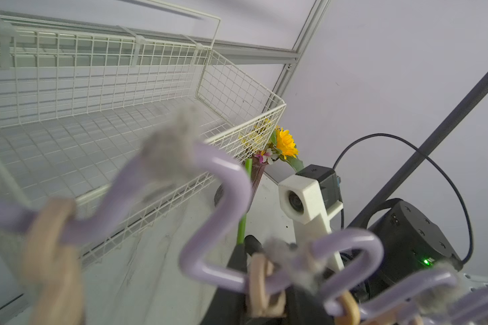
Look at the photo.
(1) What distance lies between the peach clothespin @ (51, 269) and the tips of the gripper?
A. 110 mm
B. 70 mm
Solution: B. 70 mm
